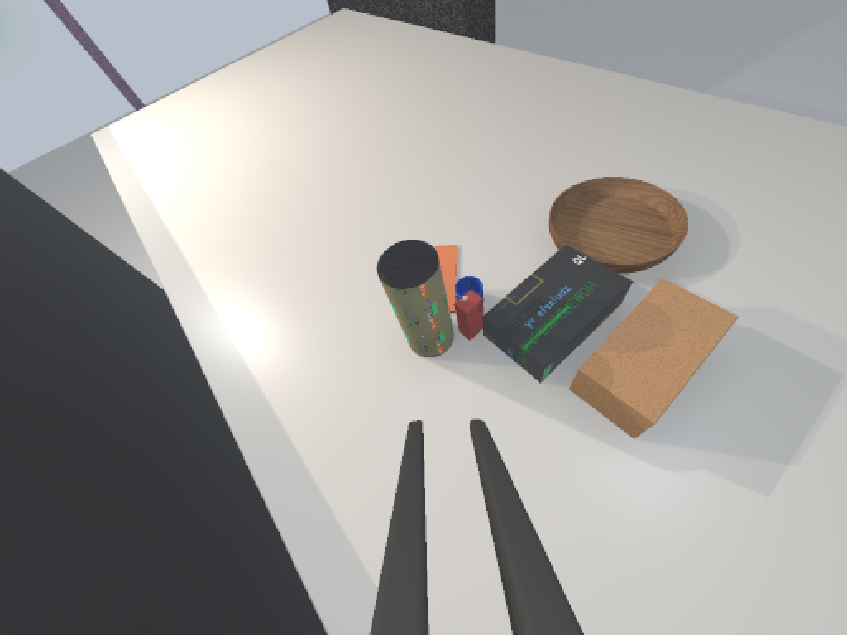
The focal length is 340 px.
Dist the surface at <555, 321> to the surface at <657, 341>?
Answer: 84 mm
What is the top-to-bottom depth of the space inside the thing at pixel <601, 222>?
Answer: 22 mm
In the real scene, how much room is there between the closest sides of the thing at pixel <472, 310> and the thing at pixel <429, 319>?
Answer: 6 mm
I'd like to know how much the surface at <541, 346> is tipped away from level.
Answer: 0 deg
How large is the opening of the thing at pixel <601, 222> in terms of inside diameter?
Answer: 145 mm
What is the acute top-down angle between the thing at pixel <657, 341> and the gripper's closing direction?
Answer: 41 deg
